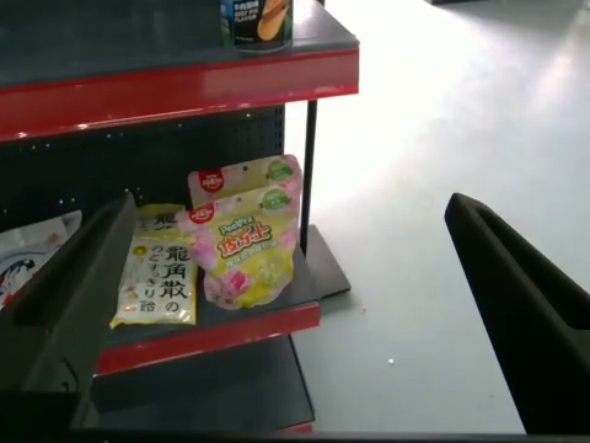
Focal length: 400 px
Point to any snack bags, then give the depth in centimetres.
(x=234, y=234), 56.9 centimetres
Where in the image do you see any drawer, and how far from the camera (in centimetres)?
I can't find the drawer in this picture.
